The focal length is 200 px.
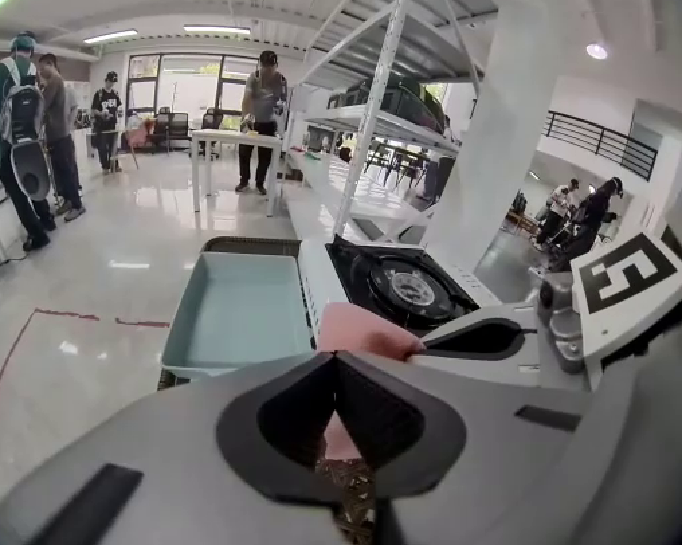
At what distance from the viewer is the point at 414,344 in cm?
16.2

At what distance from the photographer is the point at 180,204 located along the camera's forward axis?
1738mm

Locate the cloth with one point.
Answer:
(364, 332)

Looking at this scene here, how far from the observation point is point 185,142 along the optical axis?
333.9 cm

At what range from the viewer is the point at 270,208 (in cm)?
196.6

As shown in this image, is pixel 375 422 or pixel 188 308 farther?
pixel 188 308

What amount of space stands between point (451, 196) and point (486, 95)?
463mm

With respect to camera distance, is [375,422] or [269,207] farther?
[269,207]

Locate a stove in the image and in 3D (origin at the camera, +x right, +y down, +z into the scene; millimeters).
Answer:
(407, 286), at (99, 22, 297)

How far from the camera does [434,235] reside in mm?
897

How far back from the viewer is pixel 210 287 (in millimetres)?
288

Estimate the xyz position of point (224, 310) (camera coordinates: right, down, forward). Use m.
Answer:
(-0.166, 0.058, 0.267)

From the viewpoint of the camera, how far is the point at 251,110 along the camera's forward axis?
5.369 ft

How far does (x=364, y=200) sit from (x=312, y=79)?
1.591 metres

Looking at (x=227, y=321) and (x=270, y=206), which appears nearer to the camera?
(x=227, y=321)

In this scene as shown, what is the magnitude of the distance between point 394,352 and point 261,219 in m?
2.030

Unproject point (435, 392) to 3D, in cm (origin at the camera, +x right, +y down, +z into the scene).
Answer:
(3.3, 4.3, 6.4)

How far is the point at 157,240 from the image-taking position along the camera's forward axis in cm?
125.7

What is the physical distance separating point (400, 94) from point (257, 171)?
2206 mm
